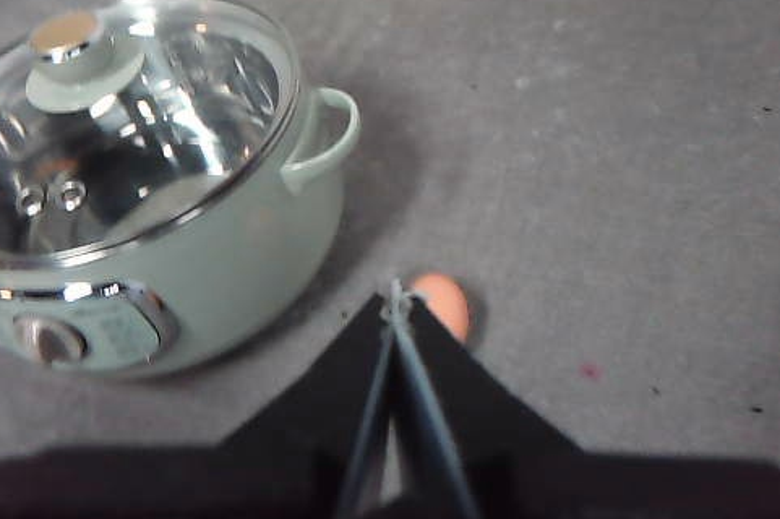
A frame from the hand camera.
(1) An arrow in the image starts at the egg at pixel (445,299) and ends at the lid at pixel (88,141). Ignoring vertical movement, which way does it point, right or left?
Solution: left
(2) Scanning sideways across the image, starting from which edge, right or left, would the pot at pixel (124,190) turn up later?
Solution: right
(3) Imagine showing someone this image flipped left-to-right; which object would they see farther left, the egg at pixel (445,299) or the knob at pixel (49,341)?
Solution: the egg
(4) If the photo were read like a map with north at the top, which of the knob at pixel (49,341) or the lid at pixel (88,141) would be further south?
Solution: the knob
